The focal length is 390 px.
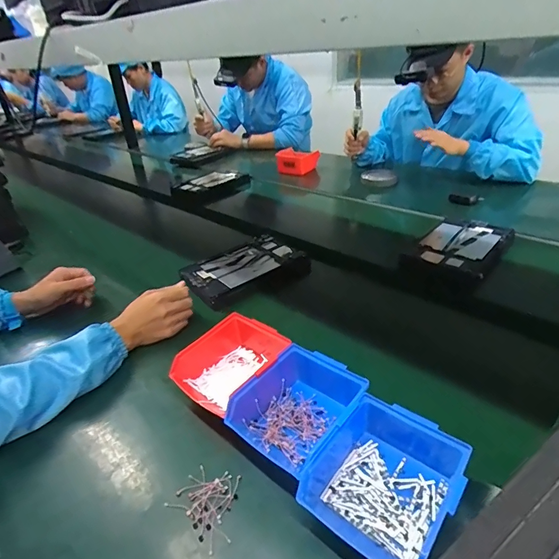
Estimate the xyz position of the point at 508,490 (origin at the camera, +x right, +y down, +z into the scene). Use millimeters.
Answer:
(84, 77, 141)

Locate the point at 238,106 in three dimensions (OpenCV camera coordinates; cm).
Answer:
(-18.9, -80.5, 179.6)

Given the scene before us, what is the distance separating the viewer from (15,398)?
1.639ft

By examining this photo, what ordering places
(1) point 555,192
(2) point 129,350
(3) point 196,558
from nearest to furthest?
(3) point 196,558 → (2) point 129,350 → (1) point 555,192

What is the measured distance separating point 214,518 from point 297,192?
3.856 ft

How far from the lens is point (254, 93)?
1.748 meters

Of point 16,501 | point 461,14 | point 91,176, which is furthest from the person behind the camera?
point 91,176

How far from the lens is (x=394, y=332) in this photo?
906 mm

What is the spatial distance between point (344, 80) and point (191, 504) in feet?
8.235

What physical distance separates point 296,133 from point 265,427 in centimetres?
148.9

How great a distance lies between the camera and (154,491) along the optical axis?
1.431 feet

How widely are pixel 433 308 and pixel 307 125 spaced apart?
127.5cm

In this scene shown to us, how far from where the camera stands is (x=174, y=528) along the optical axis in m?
0.400

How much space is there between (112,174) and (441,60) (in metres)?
1.686

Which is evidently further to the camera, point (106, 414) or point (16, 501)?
point (106, 414)

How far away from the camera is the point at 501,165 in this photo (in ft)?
3.595

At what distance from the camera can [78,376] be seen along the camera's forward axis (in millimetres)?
540

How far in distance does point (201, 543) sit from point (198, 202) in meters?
1.033

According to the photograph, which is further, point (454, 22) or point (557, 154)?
point (557, 154)

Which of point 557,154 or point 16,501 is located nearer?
point 16,501

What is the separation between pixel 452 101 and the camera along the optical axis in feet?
3.913

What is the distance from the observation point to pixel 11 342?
682 millimetres

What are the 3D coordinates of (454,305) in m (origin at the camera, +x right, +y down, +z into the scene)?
(0.386, 0.057, 0.848)
